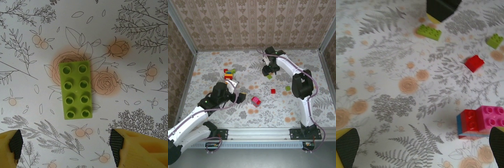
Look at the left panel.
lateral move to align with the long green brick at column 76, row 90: 1.1 cm right.
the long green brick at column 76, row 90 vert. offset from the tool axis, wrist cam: 0.4 cm up.
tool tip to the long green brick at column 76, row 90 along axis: 6.0 cm.
